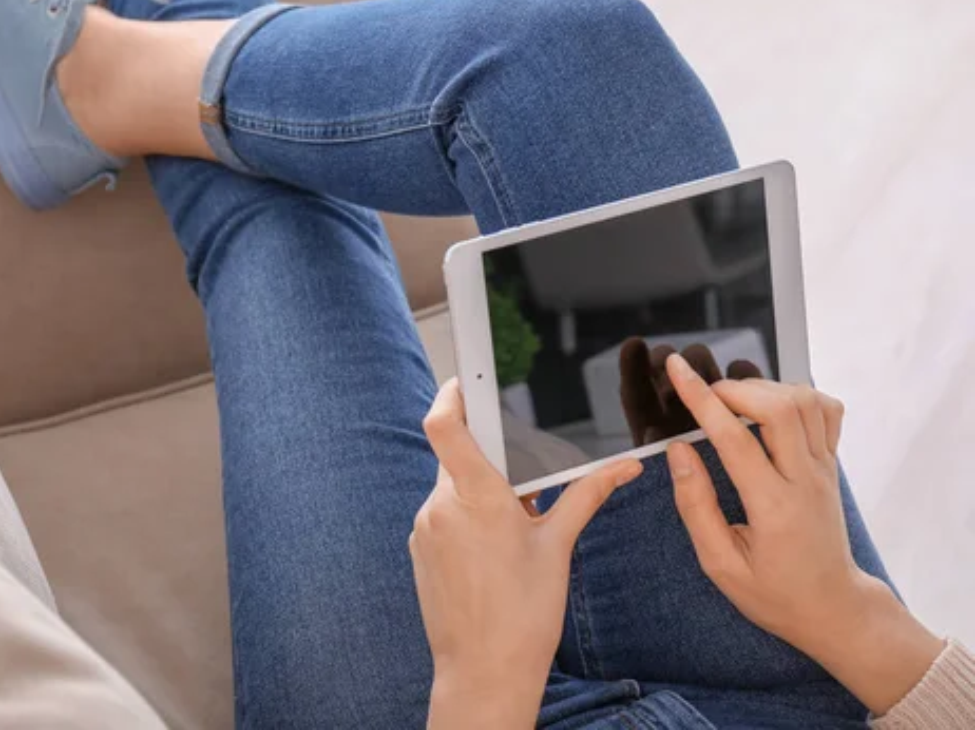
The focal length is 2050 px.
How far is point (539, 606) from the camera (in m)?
1.057
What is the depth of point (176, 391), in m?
1.489
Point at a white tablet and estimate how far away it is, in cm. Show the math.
Position in the image: (617, 302)
Edge pixels: (465, 399), (798, 226)
Size in pixels = sqrt((798 - 465)^2 + (399 - 226)^2) = 375 px
Physical size ≈ 20.8 cm
Distance = focal length * physical size / size in pixels = 2050 * 20.8 / 375 = 113.7 cm
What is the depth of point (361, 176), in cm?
129.8
